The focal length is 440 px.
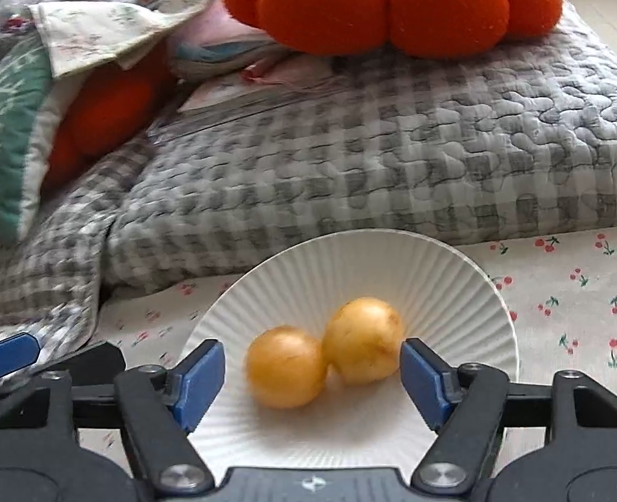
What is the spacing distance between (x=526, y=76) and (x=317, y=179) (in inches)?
7.70

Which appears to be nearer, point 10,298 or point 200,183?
point 200,183

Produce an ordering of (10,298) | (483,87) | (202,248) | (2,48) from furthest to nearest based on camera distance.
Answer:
(2,48) → (10,298) → (202,248) → (483,87)

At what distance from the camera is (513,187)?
0.281 m

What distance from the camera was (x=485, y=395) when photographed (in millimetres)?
83

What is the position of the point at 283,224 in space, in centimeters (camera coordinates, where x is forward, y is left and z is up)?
(34.9, 2.0, 2.1)

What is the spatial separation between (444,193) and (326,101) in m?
0.158

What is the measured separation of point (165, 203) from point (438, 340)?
0.888 feet

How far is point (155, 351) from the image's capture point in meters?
0.360

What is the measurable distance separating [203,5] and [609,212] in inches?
20.83

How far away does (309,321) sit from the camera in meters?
0.297

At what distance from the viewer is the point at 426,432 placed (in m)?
0.214

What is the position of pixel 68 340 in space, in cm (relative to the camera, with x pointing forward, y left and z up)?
(37.0, 22.8, -8.6)

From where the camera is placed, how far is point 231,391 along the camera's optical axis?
0.276m

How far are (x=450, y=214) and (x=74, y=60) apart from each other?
479 mm

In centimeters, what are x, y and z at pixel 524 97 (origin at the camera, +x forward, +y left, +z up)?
(29.4, -16.5, 11.6)

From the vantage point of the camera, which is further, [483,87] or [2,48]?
[2,48]

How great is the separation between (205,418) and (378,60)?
35.8 centimetres

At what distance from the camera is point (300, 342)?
0.256 m

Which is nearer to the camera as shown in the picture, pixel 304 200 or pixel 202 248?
pixel 304 200

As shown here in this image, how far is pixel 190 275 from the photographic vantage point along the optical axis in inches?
15.96

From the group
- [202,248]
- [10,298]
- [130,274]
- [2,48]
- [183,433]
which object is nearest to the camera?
[183,433]

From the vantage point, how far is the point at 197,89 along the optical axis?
20.42 inches
